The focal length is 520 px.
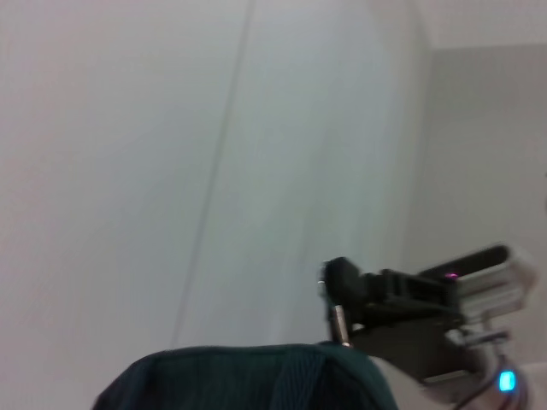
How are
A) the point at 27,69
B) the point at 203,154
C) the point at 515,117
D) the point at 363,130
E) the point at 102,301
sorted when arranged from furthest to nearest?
the point at 515,117 > the point at 363,130 > the point at 203,154 > the point at 102,301 > the point at 27,69

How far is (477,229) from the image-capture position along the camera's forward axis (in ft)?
4.953

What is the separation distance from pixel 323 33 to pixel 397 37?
1.374 ft

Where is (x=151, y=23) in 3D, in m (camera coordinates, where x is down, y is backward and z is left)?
(-0.200, -0.570, 0.127)

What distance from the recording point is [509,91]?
157.8cm

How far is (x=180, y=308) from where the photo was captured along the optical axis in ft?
2.127

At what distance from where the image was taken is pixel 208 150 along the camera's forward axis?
671mm

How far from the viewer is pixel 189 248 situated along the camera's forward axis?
65.2cm

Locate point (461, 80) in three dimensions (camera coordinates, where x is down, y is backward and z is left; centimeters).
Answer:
(-39.5, -163.4, -60.0)

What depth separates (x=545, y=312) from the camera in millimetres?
1408

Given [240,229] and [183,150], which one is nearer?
[183,150]

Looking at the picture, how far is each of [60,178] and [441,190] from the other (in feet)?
4.243

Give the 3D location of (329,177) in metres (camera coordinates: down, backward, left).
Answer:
(-0.059, -1.008, -0.119)

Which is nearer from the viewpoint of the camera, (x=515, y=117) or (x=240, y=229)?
(x=240, y=229)

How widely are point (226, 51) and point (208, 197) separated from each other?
0.196 m

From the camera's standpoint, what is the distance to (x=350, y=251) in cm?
113.5

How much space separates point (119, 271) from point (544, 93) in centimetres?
144.2

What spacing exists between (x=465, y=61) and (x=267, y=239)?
3.761 feet

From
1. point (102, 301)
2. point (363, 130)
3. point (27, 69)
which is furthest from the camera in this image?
point (363, 130)

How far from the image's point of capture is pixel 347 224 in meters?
1.106

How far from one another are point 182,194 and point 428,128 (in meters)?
1.175

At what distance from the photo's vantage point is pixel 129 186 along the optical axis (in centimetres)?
55.8
